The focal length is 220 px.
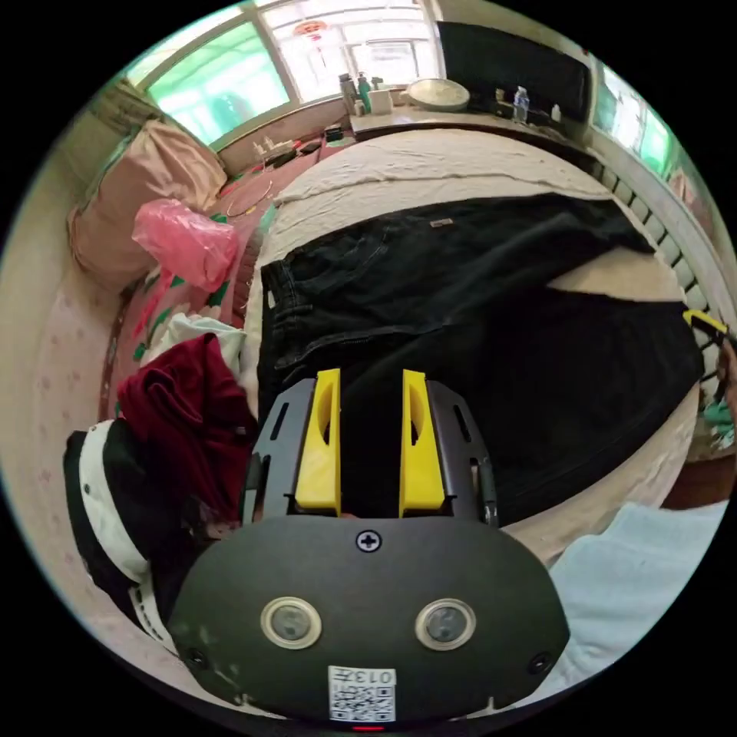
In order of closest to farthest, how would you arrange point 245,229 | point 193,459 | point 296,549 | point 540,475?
1. point 296,549
2. point 540,475
3. point 193,459
4. point 245,229

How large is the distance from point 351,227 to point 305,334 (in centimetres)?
26.6

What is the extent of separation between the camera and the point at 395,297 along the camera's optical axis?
0.331 m

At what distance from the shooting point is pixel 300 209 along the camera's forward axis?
48.4cm

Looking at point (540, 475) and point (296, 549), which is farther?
point (540, 475)

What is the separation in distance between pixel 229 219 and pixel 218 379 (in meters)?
1.063

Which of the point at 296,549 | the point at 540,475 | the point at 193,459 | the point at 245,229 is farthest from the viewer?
the point at 245,229

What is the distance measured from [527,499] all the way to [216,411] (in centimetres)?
51.8

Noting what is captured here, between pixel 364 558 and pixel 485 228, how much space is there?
52.5 centimetres

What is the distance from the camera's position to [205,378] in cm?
31.6

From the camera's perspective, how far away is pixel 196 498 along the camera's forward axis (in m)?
0.328

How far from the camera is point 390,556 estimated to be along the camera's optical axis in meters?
0.042

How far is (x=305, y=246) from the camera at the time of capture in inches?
15.66

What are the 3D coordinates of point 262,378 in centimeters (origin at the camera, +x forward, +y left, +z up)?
(34.5, 18.7, -0.6)

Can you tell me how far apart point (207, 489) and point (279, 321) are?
33.5 centimetres

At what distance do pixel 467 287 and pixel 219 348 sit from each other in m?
0.430

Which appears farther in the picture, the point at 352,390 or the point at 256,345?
the point at 256,345

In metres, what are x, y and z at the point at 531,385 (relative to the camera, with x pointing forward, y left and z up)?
(0.250, -0.222, -0.013)

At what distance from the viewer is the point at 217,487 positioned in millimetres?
306

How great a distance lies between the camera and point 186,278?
0.576 metres

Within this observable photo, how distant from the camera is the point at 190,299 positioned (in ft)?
2.224

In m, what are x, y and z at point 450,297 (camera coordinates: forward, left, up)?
(0.306, -0.122, 0.119)

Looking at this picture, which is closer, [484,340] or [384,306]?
[484,340]
